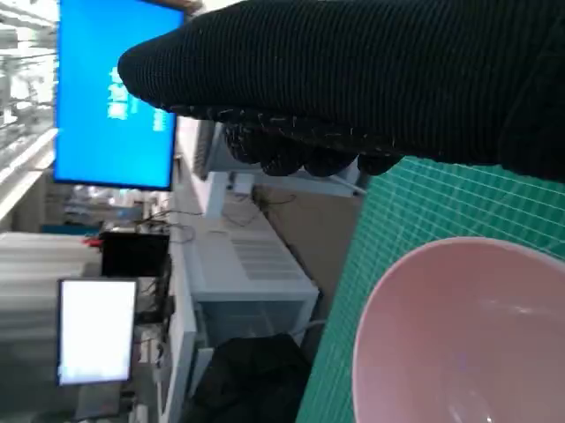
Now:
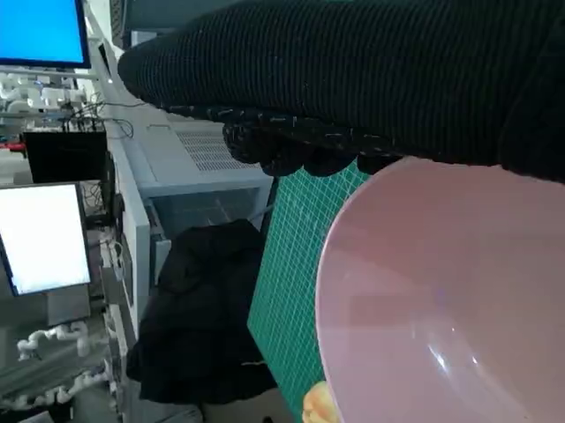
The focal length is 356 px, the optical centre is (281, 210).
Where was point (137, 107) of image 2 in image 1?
[200, 215]
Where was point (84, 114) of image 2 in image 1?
[155, 218]
